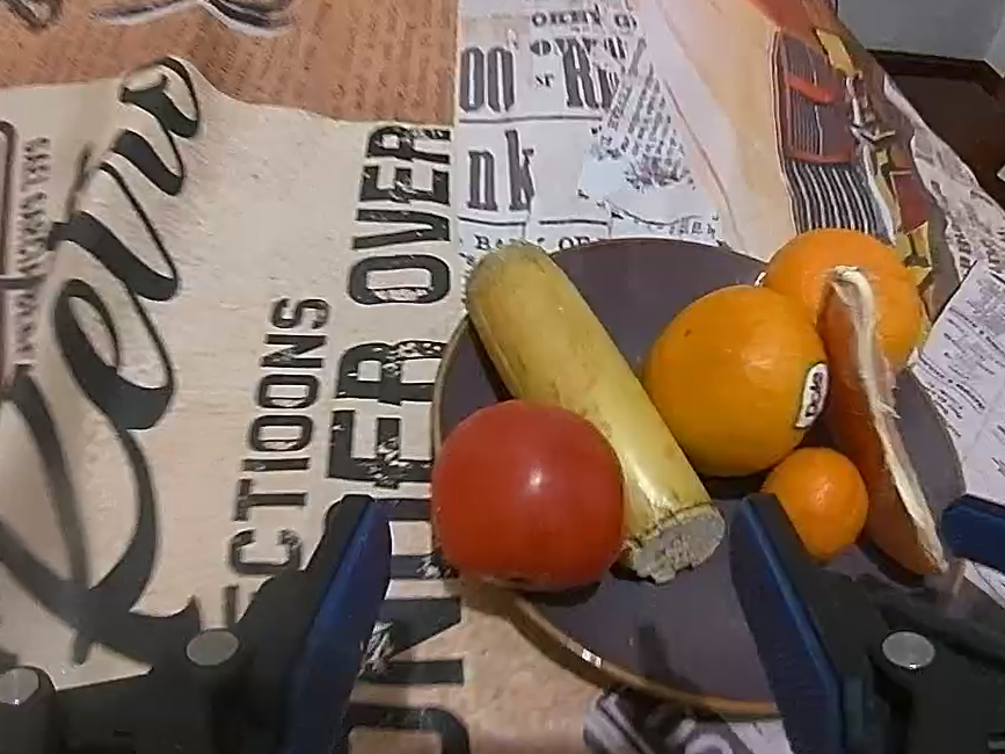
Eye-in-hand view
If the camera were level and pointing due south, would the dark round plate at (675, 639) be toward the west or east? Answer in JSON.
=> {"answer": "west"}
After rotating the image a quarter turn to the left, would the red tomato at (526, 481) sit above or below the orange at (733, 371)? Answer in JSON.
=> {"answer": "below"}
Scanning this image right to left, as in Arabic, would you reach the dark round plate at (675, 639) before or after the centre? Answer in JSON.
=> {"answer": "before"}
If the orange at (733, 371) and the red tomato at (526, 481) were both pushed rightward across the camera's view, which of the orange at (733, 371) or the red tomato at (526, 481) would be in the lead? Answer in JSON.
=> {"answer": "the orange"}
